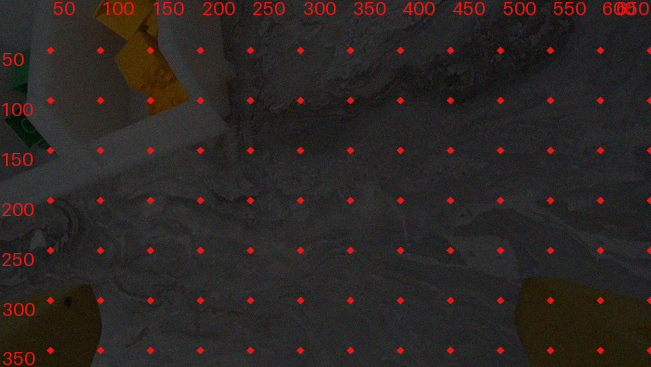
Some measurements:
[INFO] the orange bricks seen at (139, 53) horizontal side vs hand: Left.
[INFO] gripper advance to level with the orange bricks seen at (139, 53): 256 millimeters.
